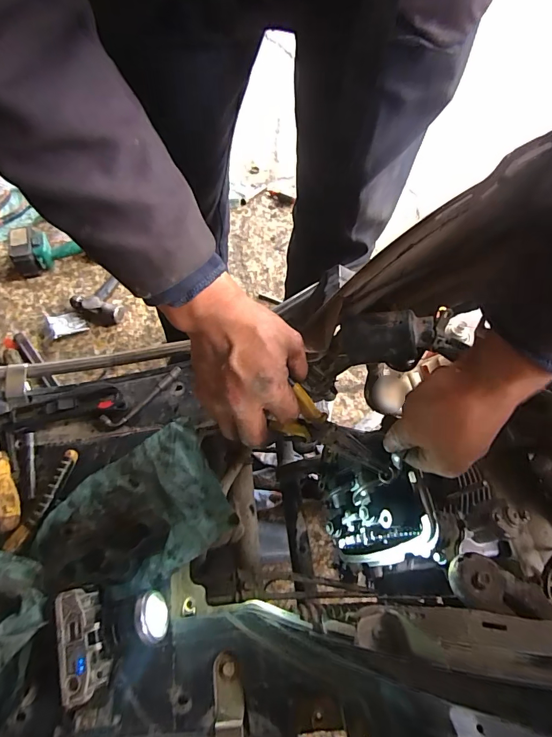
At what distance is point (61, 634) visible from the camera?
347 mm

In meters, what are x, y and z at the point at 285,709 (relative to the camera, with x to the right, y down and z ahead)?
(0.008, 0.289, 0.343)

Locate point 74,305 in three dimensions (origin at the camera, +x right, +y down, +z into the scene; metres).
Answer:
(-0.492, -0.154, 0.989)

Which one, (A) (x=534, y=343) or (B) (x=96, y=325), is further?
(B) (x=96, y=325)

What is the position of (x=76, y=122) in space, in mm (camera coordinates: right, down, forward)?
(-118, -145, 239)

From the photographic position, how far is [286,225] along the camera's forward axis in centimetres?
119.0

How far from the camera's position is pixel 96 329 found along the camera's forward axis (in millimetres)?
969

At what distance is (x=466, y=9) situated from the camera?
36.1 centimetres

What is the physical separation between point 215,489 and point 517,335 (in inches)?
14.25

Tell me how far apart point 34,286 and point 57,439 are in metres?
0.707

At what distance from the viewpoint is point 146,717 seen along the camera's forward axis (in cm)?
35.9

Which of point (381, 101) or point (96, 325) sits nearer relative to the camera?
point (381, 101)

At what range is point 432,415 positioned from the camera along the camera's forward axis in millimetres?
283

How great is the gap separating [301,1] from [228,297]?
0.292 m

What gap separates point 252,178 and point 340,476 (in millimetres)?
1128

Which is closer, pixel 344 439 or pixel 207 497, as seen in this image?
pixel 344 439

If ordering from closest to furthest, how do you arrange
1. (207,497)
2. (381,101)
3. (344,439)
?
1. (344,439)
2. (381,101)
3. (207,497)

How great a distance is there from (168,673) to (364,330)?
0.366 meters

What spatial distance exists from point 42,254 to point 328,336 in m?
0.935

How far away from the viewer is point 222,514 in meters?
0.470

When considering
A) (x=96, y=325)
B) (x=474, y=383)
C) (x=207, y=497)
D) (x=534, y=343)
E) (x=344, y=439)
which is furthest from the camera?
(x=96, y=325)

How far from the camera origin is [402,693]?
0.304m

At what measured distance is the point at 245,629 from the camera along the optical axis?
37.6cm
